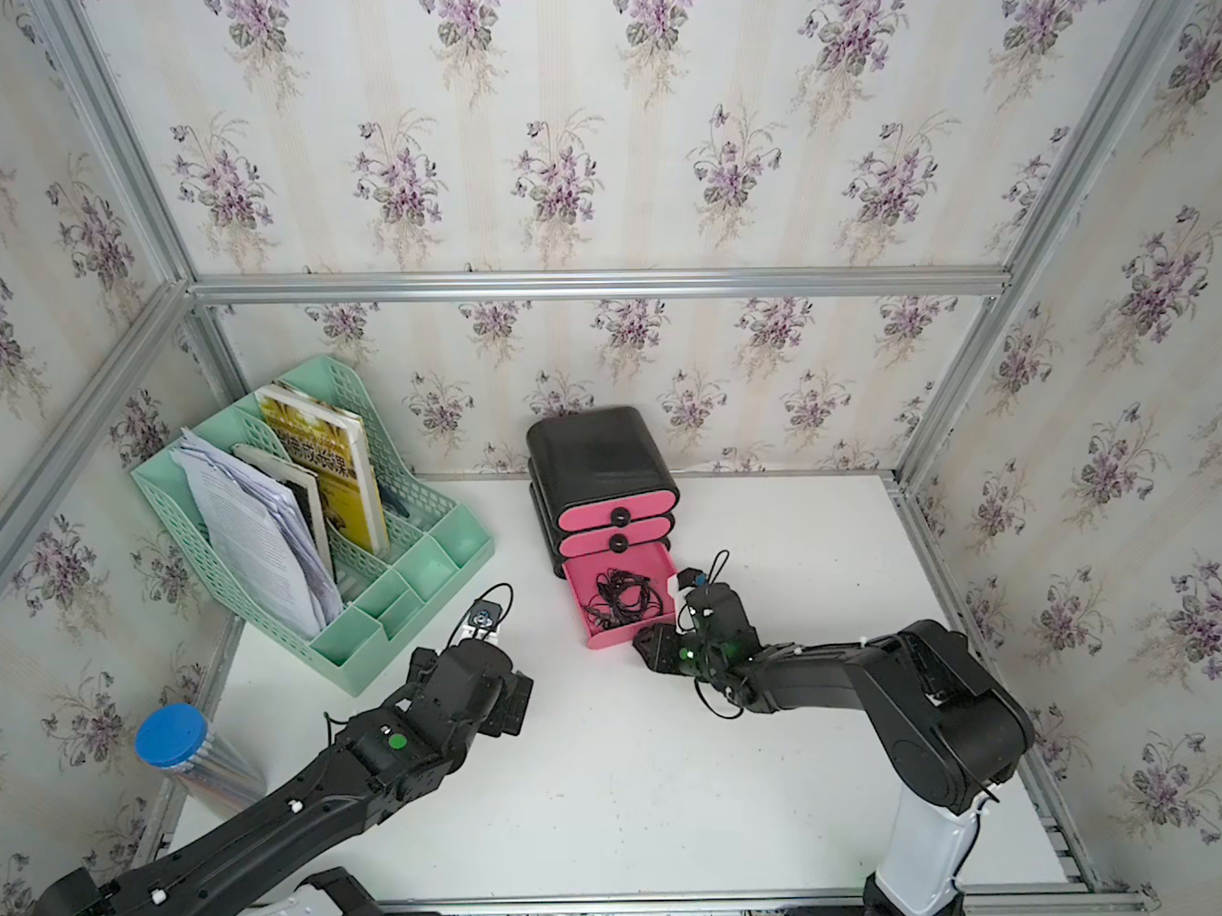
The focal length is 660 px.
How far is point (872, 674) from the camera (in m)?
0.528
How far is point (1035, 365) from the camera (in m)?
0.953
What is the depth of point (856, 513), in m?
1.201
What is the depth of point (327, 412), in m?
0.929
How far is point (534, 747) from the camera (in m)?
0.897
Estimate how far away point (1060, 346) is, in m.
0.908
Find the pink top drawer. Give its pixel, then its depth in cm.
(617, 512), 96.9 cm
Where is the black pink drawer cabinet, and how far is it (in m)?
(601, 482), 0.979 m
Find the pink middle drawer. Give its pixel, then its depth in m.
(618, 539), 1.014 m
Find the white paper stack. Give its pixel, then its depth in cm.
(294, 579), 87.6 cm
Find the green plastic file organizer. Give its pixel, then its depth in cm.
(391, 596), 99.1 cm
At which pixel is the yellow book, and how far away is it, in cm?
(325, 439), 94.1 cm
